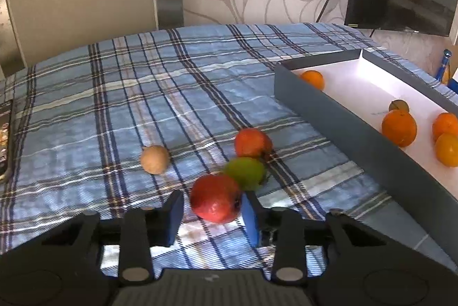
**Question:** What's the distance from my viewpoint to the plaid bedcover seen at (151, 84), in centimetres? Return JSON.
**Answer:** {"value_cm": 31.9}

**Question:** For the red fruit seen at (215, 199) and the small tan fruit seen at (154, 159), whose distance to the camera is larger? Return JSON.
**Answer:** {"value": "small tan fruit"}

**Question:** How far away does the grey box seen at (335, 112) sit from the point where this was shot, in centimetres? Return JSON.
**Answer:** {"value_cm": 21.6}

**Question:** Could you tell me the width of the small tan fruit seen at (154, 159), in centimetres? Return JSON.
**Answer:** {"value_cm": 2.5}

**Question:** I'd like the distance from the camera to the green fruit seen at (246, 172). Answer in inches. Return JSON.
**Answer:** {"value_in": 7.3}

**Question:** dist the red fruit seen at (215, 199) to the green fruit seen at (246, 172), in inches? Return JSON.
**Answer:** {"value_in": 1.8}

